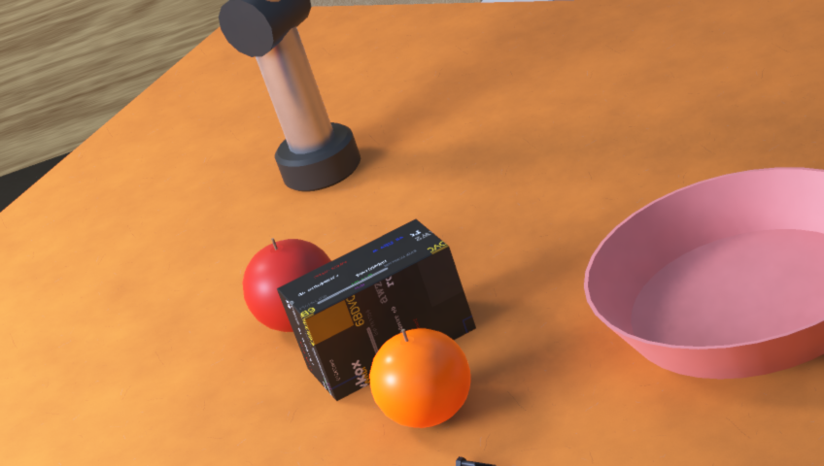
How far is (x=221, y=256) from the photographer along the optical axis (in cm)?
172.0

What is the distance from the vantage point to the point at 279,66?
1725 mm

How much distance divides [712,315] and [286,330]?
0.362 metres

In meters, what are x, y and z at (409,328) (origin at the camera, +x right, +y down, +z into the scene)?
(-0.002, 0.075, 1.462)

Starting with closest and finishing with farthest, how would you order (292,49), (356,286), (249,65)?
(356,286) < (292,49) < (249,65)

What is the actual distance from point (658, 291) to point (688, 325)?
5.9 centimetres

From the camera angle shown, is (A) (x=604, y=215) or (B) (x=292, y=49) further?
(B) (x=292, y=49)

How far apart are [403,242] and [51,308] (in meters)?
0.421

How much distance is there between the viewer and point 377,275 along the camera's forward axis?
1.443m

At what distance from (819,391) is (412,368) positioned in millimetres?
290

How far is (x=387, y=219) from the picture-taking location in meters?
1.687

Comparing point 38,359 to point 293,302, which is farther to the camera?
point 38,359

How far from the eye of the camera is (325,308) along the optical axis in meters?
1.424

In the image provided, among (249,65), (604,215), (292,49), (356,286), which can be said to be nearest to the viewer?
(356,286)

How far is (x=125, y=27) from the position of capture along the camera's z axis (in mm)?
3890

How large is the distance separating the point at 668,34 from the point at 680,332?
527mm

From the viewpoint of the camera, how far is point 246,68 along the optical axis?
6.830 ft

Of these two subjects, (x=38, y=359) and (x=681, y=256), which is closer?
(x=681, y=256)

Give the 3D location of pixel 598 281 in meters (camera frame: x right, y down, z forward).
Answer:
(0.143, 0.037, 1.429)

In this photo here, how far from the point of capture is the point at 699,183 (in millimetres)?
1492

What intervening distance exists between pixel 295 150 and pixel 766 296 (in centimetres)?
54.5

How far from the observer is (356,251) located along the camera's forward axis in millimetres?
1484

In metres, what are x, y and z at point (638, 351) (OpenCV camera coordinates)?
(0.168, 0.088, 1.377)
